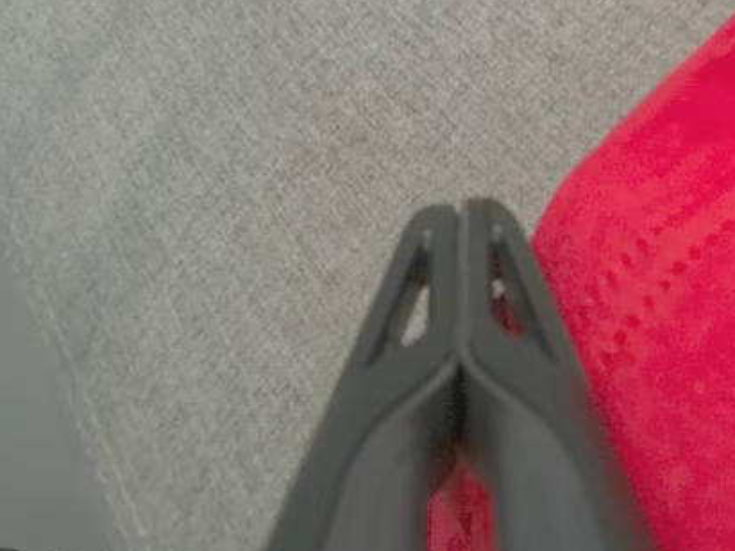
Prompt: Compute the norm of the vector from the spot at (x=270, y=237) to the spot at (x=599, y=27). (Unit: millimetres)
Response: ~71 millimetres.

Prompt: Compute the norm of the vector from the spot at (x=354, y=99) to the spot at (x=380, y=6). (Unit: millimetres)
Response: ~22 millimetres.

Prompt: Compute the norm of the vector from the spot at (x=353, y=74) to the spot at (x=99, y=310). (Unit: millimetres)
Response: ~70 millimetres.

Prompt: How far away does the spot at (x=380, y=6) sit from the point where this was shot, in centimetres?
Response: ~17.6 centimetres.

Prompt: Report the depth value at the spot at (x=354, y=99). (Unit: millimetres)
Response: ~170 millimetres.

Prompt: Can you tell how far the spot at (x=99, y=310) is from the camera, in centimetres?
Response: ~18.4 centimetres.

